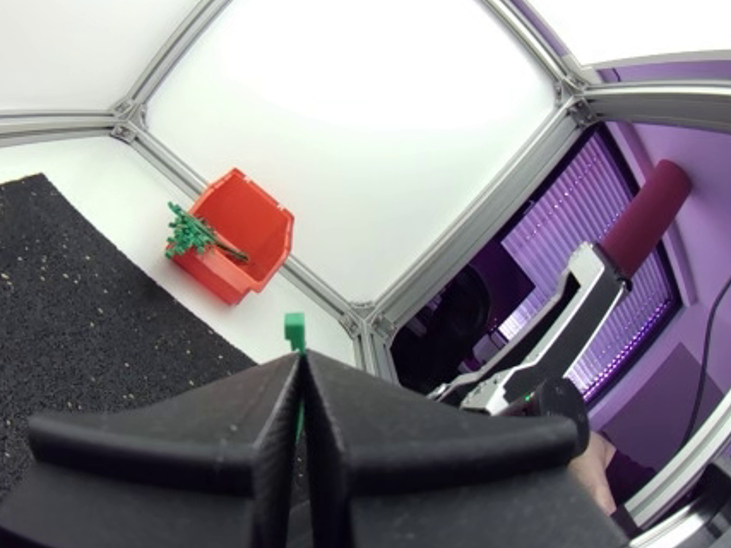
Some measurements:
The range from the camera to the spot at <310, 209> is 0.808 metres.
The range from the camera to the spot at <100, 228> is 0.410 metres.
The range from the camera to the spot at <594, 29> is 0.535 metres.
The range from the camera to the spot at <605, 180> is 2.655 metres.
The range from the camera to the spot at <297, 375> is 0.090 metres.
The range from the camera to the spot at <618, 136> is 2.353 metres.
